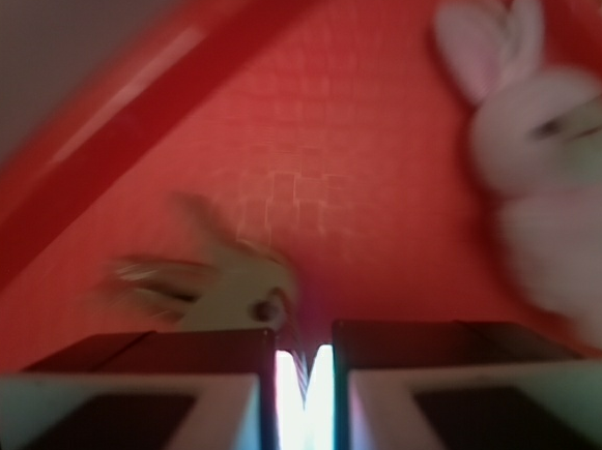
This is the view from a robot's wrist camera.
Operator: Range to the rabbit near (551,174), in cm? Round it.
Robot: 9 cm or so.
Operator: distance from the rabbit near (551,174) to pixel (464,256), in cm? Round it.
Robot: I get 3 cm.
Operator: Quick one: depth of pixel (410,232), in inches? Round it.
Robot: Its depth is about 4 in.
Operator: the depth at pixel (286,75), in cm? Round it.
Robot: Close to 11 cm.
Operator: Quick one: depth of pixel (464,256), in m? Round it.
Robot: Roughly 0.11 m from the viewpoint.
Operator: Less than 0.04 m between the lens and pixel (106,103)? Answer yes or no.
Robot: no
